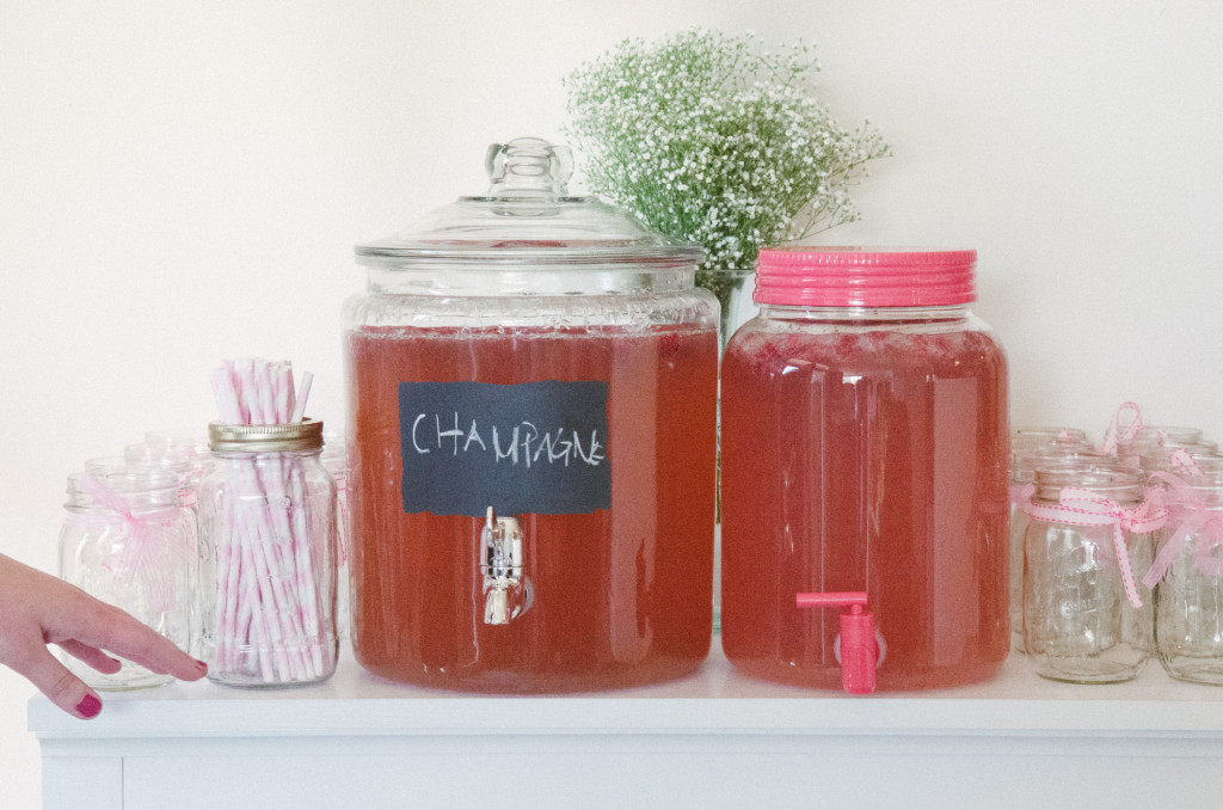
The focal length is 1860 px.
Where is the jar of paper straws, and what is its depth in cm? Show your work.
Pixel: (266, 534)
Endpoints: (257, 360), (271, 686)
Span in the image = √((271 − 257)² + (686 − 360)²) = 326 px
Physical span ≈ 20.3 cm
Distance from the camera = focal length × physical span ÷ span in the image = 1860 × 20.3 ÷ 326 = 115.8 cm
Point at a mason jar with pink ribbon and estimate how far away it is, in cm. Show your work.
Pixel: (1087, 572)
Endpoints: (1085, 682), (1092, 465)
Span in the image = √((1092 − 1085)² + (682 − 465)²) = 217 px
Physical span ≈ 13.8 cm
Distance from the camera = focal length × physical span ÷ span in the image = 1860 × 13.8 ÷ 217 = 118.3 cm
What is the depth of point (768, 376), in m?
1.156
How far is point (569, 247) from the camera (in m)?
1.154
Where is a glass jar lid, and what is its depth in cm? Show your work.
Pixel: (529, 224)
Endpoints: (358, 246), (704, 253)
Span in the image = √((704 − 358)² + (253 − 246)²) = 346 px
Physical span ≈ 22.0 cm
Distance from the camera = focal length × physical span ÷ span in the image = 1860 × 22.0 ÷ 346 = 118.3 cm
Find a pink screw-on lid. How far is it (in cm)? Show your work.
Pixel: (865, 277)
Endpoints: (757, 275), (970, 277)
Span in the image = √((970 − 757)² + (277 − 275)²) = 213 px
Physical span ≈ 13.1 cm
Distance from the camera = focal length × physical span ÷ span in the image = 1860 × 13.1 ÷ 213 = 114.4 cm
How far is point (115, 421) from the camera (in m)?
1.517
